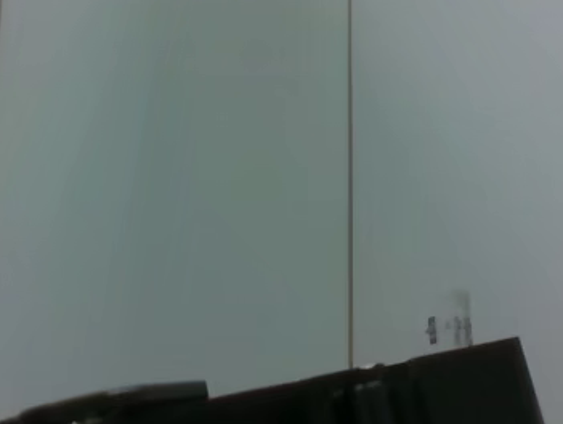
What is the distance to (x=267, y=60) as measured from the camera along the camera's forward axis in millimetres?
659

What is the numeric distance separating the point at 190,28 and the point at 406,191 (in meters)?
0.244

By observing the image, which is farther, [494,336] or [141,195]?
[141,195]

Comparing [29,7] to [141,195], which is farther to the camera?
[29,7]

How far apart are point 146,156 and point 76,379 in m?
0.175

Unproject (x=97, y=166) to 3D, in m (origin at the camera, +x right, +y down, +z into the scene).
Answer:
(-0.146, -0.036, 0.759)

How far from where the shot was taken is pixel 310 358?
58.3 centimetres

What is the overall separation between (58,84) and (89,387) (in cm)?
26.6

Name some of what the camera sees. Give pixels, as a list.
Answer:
- thin clear ruler (462, 339)

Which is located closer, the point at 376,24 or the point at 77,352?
the point at 376,24

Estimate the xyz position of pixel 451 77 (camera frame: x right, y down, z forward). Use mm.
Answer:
(96, -76, 559)

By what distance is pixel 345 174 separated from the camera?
0.593m

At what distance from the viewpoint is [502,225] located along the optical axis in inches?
20.40

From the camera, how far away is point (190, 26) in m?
0.718

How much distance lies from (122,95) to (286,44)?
0.167m

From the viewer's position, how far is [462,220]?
534 mm

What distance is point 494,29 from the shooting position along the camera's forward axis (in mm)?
548

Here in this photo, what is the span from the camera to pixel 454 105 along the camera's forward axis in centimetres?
55.4
